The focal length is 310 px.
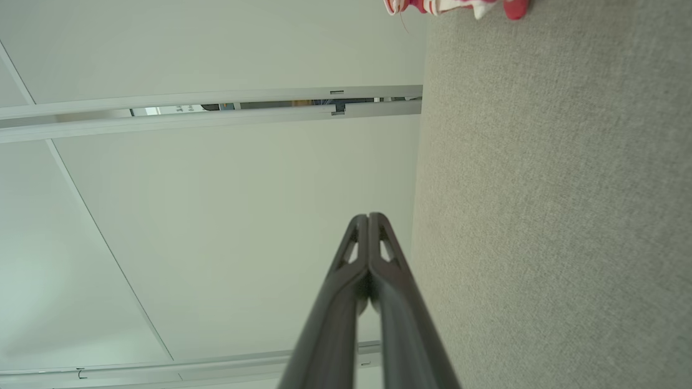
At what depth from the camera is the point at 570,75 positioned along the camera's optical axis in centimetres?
15.8

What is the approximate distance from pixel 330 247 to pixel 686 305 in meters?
0.935

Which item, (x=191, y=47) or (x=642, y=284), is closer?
(x=642, y=284)

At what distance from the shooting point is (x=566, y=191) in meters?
0.167

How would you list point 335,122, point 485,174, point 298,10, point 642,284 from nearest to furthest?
point 642,284 → point 485,174 → point 298,10 → point 335,122

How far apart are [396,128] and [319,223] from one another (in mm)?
382

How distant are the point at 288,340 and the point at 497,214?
3.930 ft

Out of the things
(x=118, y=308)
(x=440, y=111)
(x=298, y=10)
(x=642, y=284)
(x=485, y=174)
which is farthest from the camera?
(x=118, y=308)

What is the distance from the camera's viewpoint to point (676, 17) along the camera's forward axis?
0.105m

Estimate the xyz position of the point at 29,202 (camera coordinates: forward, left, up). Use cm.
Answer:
(86.6, 90.6, -2.4)

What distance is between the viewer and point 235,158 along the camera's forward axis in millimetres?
856

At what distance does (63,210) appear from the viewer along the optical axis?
0.885m

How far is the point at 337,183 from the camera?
36.23 inches

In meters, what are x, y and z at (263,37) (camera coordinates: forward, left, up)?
(0.724, 0.193, 0.368)

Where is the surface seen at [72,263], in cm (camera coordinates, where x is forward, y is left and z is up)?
(97.5, 87.5, -22.1)

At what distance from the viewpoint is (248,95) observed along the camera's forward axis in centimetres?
78.0

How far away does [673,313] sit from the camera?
0.387 feet

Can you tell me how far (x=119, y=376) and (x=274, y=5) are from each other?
4.941 ft

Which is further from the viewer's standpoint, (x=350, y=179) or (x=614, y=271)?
(x=350, y=179)

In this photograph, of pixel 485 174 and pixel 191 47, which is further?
pixel 191 47

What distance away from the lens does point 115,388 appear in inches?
48.26

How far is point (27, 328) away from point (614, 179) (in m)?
1.627

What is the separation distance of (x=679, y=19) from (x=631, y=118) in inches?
1.59
